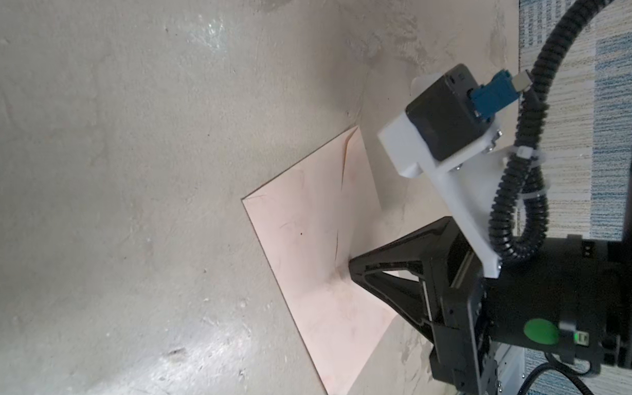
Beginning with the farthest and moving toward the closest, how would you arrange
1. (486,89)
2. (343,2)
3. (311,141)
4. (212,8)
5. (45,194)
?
(343,2), (311,141), (212,8), (486,89), (45,194)

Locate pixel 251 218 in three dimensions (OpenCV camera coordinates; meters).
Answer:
(-0.036, 0.012, 0.196)

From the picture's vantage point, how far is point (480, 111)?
15.7 centimetres

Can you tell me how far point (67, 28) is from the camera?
13.9 cm

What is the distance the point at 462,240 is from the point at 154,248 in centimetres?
16.3

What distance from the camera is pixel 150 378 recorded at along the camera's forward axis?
15.5 centimetres

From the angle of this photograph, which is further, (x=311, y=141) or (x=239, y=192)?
(x=311, y=141)

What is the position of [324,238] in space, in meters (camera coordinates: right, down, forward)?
(0.005, 0.027, 0.237)

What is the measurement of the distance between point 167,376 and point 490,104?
0.189 meters

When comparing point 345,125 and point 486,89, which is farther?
point 345,125

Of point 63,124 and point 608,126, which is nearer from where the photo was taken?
point 63,124

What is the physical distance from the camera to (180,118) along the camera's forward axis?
0.555ft

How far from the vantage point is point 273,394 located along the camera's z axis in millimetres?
204

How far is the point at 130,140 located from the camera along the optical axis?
0.503 feet

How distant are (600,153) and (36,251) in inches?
28.62

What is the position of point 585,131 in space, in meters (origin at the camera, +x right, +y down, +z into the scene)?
(0.457, -0.103, 0.577)

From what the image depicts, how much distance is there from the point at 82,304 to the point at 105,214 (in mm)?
34

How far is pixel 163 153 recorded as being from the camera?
0.535ft

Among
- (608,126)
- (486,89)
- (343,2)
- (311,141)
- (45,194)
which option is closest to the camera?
(45,194)

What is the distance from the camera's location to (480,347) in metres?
0.169

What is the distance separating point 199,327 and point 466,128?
15.6 centimetres

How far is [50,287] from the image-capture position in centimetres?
13.2
